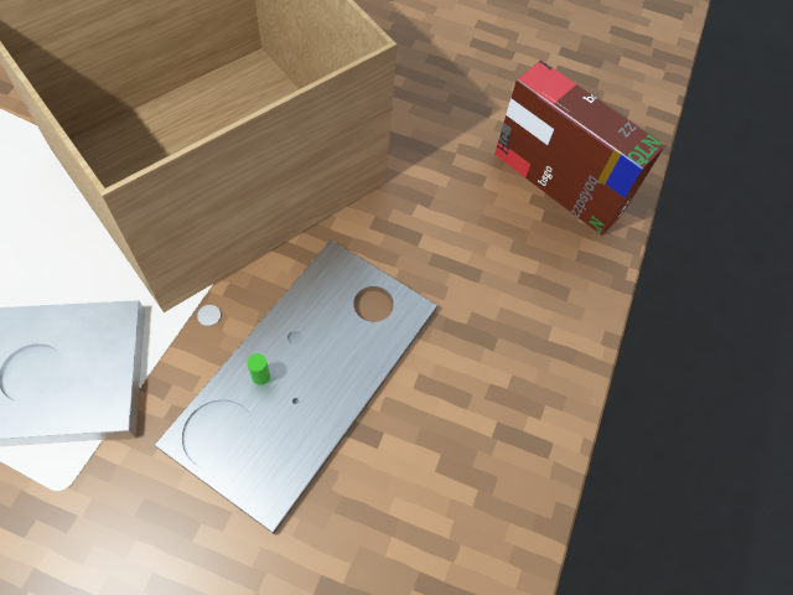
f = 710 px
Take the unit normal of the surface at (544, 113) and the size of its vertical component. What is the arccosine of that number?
90°
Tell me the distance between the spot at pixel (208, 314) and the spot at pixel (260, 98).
224 mm
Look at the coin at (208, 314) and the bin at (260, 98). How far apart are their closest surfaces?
13 mm
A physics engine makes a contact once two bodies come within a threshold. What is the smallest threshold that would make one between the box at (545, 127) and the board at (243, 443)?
158 mm
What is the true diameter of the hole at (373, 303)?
32 mm
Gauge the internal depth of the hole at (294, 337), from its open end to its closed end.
4 mm
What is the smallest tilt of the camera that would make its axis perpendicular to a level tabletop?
27°
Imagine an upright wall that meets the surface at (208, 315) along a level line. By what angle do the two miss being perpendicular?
0°
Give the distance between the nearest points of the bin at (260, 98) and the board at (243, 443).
24 mm
